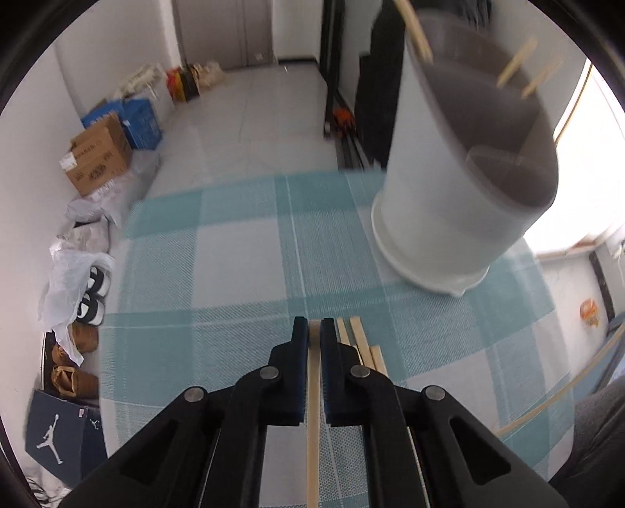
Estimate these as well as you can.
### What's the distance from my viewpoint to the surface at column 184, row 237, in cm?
Roughly 19.4 centimeters from the viewpoint.

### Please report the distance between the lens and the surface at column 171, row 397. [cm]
Looks like 13.0 centimeters.

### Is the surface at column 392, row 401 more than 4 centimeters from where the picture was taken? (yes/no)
Yes

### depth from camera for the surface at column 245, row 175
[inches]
About 32.6 inches.

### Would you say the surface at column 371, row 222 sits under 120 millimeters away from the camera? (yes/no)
No

